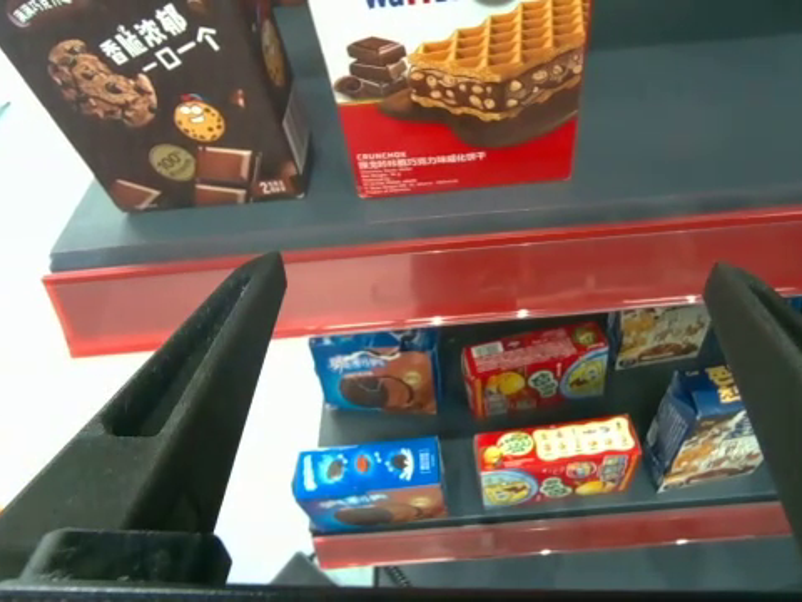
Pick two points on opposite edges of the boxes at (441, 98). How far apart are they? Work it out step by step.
Real span ≈ 8.5 cm
Opposite edges: (335, 98), (580, 98)
Span in pixels = 580 − 335 = 245 px
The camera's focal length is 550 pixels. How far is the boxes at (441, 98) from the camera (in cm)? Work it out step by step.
Distance = focal length × real span ÷ span in pixels = 550 × 8.5 ÷ 245 = 19.1 cm
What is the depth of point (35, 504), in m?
0.068
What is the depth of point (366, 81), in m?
0.181
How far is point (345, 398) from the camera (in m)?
0.551
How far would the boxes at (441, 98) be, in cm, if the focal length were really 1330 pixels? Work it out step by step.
Distance = focal length × real span ÷ span in pixels = 1330 × 8.5 ÷ 245 = 46.1 cm
